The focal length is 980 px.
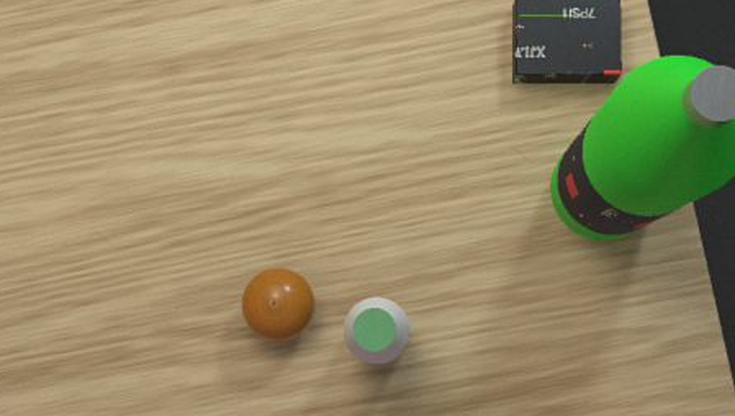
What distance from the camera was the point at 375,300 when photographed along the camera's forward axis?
2.338 feet

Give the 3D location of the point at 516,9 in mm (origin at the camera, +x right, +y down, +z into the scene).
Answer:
(123, -164, 821)

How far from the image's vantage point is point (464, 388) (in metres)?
0.81

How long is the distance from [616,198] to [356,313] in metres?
0.20

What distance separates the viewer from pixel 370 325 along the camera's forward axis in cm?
67.3

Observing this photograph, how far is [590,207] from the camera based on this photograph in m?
0.71

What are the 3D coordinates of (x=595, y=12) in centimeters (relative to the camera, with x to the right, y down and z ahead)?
(18.8, -16.1, 81.8)

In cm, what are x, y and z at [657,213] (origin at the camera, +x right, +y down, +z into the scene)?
(19.4, 0.4, 65.6)

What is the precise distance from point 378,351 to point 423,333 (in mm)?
130

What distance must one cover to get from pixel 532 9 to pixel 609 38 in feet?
0.22

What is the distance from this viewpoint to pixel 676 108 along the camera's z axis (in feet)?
1.78

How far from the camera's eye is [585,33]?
815 mm

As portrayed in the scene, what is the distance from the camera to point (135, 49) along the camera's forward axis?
0.86m

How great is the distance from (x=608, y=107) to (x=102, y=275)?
455mm

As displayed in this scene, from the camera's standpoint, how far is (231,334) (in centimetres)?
82.1

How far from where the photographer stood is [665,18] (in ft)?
5.33
